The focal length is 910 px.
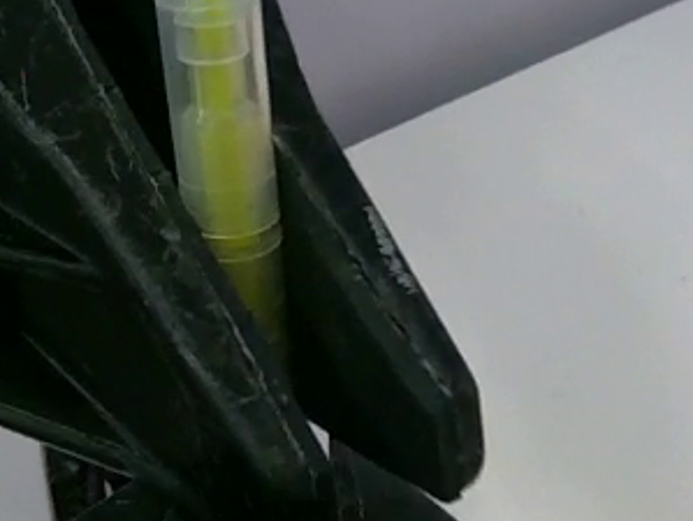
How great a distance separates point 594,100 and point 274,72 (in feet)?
2.063

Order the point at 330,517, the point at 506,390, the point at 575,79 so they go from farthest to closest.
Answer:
the point at 575,79
the point at 506,390
the point at 330,517

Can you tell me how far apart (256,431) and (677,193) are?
56.4cm

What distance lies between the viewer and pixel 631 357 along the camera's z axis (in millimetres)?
517

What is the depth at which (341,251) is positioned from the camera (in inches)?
3.70

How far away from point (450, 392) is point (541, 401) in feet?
1.440

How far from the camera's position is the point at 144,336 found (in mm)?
96

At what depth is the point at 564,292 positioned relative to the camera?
1.852ft

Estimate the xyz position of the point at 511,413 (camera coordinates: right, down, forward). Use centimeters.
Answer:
(9.2, 8.6, 51.0)

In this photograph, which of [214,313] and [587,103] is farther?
[587,103]

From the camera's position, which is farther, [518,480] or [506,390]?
[506,390]

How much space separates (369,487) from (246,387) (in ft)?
0.078

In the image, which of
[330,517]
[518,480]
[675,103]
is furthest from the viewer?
[675,103]

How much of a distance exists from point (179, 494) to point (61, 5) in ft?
0.184

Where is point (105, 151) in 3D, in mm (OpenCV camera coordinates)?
(-25, -11, 95)

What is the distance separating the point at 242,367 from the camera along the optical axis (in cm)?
8.9

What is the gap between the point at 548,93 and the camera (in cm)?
71.7

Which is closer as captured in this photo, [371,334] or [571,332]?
[371,334]

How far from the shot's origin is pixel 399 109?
0.785 meters

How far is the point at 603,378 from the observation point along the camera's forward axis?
1.677 feet

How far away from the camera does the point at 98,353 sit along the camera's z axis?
11.0 cm

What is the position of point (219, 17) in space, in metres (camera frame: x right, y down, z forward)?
(-0.013, -0.025, 0.094)
